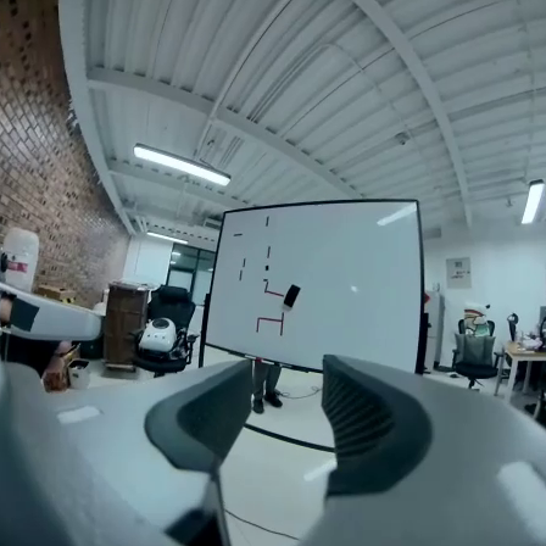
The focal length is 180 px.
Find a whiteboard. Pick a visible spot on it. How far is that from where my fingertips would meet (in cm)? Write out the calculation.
Where the fingertips would meet: at (274, 353), depth ~ 10.7 cm
Whiteboard: at (345, 283), depth ~ 86.8 cm
Forward = object depth - fingertip depth = 86.8 - 10.7 = 76.1 cm
Right of the fingertips ~ 29.5 cm
Down from the fingertips ~ 2.8 cm
Straight-line distance = sqrt(forward**2 + right**2 + down**2) = sqrt(76.1**2 + 29.5**2 + 2.8**2) = 81.7 cm
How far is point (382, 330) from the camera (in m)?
0.76
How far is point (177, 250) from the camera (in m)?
4.11
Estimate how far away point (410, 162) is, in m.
1.93
